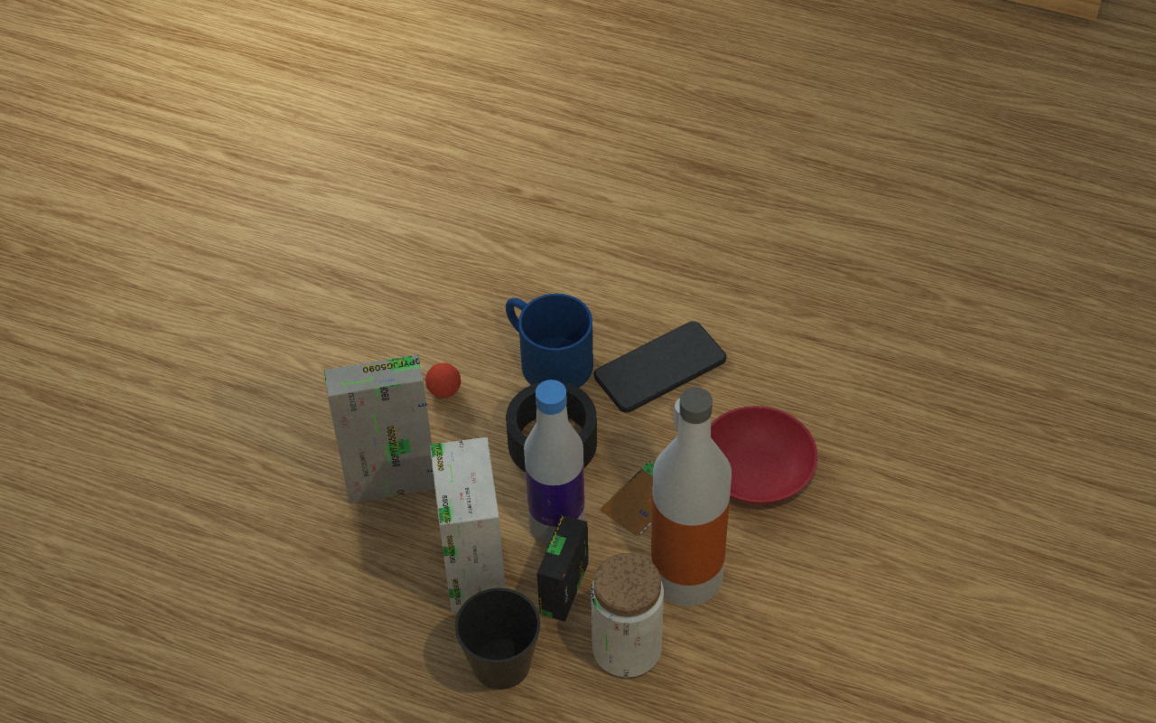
How much further from the lens than the jar @ (627,615) is point (481,419) in m? Number only.
0.30
what depth is the box @ (381,427) at
(Unit: m) Number only.
1.90
Point (891,466) is how far from the camera in m? Number only.
2.01
